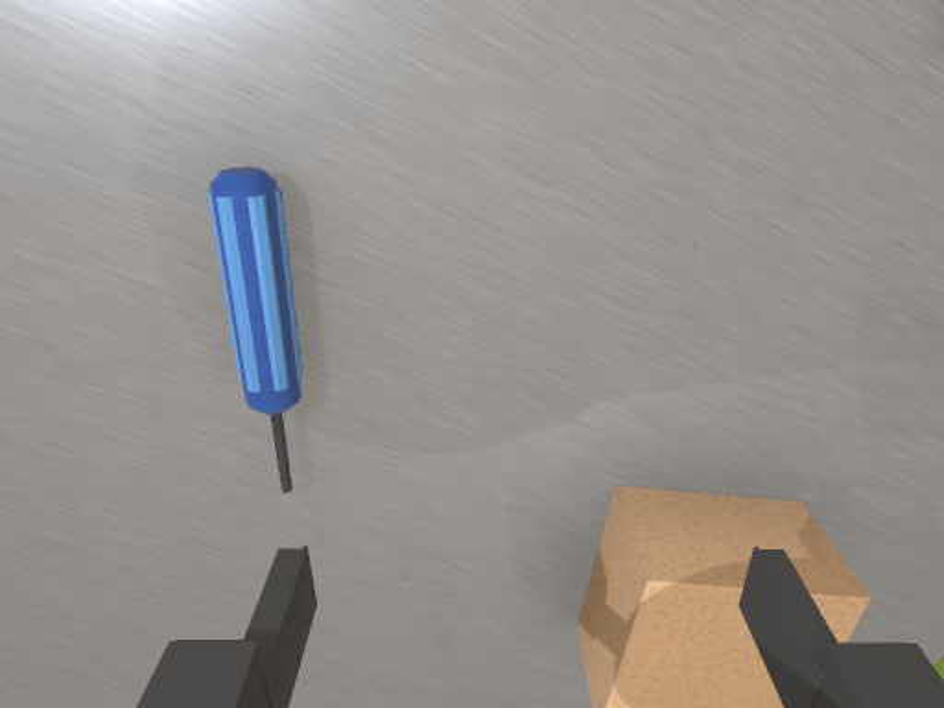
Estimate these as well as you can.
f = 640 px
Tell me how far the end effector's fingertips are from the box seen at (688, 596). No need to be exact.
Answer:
8 cm
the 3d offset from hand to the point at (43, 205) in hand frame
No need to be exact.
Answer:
Left: 14 cm; up: 6 cm; forward: 8 cm
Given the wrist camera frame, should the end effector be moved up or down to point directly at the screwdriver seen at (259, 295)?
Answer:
Up
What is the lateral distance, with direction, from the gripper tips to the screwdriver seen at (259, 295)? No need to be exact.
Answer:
Left: 7 cm
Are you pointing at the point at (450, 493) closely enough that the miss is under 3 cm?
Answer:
No
